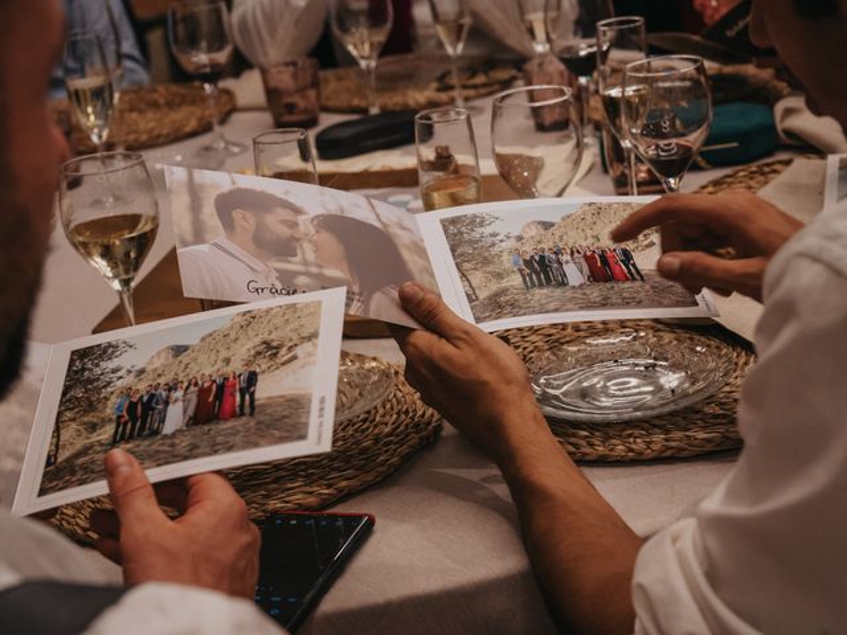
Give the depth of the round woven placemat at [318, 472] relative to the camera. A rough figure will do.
143 cm

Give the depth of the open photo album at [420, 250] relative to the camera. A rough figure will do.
154 cm

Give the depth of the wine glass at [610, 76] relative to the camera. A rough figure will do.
192 cm

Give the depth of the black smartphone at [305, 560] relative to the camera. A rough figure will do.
134 cm

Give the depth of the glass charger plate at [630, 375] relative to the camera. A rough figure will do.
151 cm

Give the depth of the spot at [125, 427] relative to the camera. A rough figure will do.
133 cm

